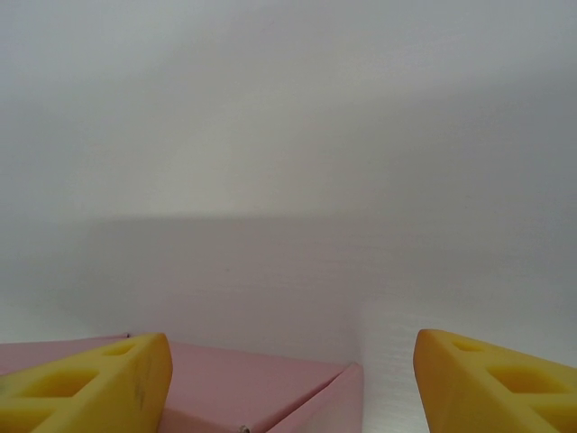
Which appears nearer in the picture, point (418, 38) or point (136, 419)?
point (136, 419)

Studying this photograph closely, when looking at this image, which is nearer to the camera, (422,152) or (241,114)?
(422,152)

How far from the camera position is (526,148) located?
154mm

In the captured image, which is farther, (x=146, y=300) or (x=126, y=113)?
(x=126, y=113)

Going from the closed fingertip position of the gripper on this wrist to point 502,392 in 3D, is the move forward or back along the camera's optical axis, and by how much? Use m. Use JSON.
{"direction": "back", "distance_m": 0.032}

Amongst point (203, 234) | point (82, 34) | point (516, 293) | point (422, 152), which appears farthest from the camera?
point (82, 34)

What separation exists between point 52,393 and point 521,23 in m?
0.223

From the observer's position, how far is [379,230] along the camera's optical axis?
0.173m

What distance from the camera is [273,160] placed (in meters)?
0.204

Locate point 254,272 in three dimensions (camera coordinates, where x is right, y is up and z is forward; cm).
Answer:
(-2.0, -3.2, 19.6)

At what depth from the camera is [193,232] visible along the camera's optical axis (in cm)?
21.8

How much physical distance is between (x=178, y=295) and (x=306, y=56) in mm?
163

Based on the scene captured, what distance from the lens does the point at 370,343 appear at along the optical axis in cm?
16.5

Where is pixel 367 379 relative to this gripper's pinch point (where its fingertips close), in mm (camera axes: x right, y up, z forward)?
(35, -40, 69)

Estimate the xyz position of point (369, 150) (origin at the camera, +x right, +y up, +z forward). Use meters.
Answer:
(0.041, 0.034, 0.183)

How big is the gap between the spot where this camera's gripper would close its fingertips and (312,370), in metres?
0.081

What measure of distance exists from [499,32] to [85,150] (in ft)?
0.937

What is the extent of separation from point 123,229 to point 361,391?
0.602 feet

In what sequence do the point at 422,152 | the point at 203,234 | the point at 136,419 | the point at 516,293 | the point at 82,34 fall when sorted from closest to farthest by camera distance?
the point at 136,419, the point at 516,293, the point at 422,152, the point at 203,234, the point at 82,34

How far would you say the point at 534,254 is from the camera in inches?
5.74

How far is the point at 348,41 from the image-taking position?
0.200 metres

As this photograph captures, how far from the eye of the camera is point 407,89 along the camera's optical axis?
181 mm

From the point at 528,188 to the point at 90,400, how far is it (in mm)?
171

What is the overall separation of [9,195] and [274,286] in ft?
0.884

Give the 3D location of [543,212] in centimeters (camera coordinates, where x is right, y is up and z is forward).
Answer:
(10.7, 0.1, 14.7)

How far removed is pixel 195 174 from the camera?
226 millimetres

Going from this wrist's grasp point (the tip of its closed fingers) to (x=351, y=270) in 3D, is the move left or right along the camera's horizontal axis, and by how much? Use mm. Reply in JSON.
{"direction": "right", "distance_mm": 29}
